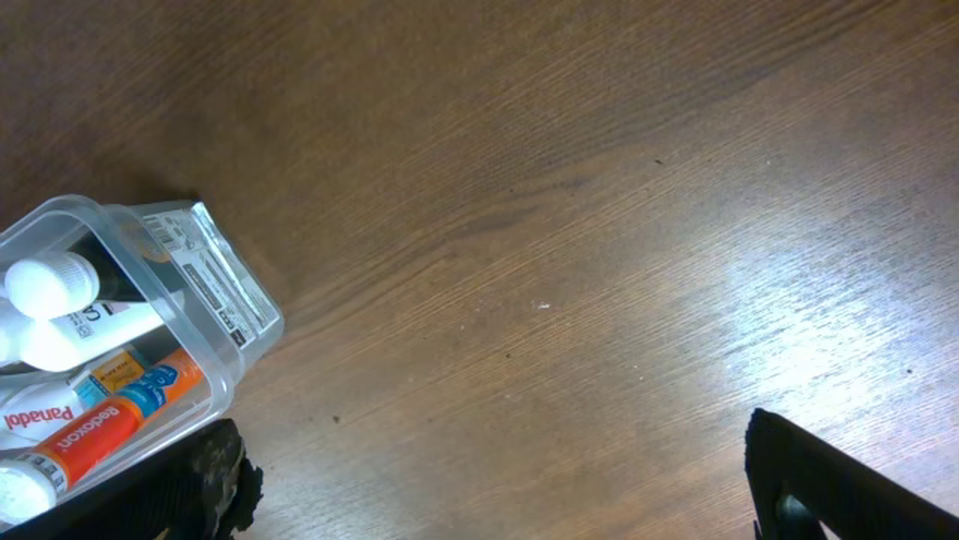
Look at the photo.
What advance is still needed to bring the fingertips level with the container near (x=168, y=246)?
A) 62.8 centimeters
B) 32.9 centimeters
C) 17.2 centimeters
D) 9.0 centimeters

C) 17.2 centimeters

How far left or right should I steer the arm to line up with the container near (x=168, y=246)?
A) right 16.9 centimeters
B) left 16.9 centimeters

B) left 16.9 centimeters

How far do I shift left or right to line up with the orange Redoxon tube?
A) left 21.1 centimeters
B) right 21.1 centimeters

A) left 21.1 centimeters

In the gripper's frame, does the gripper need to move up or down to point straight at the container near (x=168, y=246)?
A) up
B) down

B) down

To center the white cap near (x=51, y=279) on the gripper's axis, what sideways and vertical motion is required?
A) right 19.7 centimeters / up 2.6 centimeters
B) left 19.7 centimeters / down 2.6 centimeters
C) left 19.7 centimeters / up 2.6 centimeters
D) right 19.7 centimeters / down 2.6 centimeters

B) left 19.7 centimeters / down 2.6 centimeters

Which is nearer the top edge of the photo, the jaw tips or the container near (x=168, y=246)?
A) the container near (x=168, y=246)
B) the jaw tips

A) the container near (x=168, y=246)

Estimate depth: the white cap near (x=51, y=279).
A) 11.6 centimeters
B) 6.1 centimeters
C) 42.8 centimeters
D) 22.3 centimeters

D) 22.3 centimeters

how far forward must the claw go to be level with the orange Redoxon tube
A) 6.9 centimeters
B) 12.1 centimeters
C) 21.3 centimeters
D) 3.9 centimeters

B) 12.1 centimeters

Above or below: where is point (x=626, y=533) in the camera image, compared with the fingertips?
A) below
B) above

A) below

